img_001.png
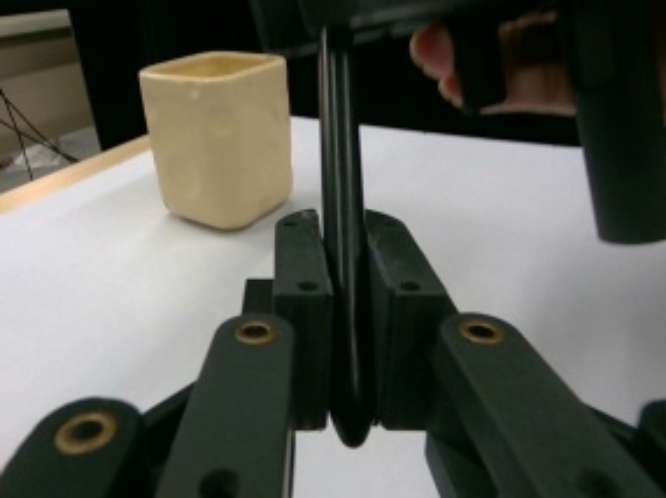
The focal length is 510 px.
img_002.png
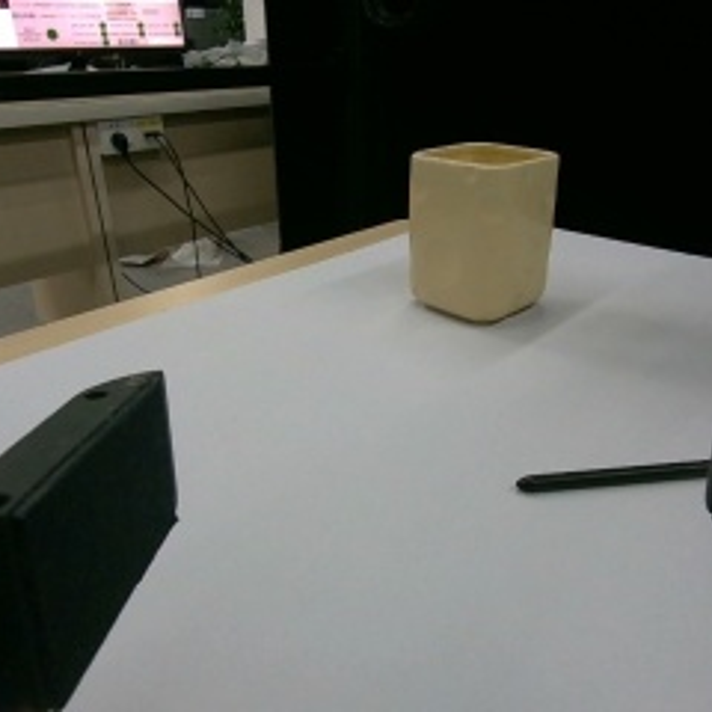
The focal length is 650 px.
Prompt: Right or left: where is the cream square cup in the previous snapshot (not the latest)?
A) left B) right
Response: A)

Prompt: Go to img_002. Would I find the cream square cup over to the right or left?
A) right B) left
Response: A)

